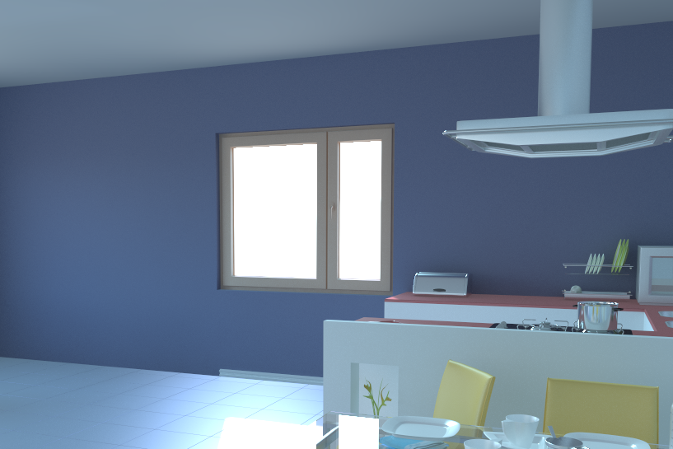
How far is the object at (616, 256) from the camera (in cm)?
465.8
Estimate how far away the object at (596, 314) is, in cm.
302.1
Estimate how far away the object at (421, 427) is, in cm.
222.1
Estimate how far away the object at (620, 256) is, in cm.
465.1
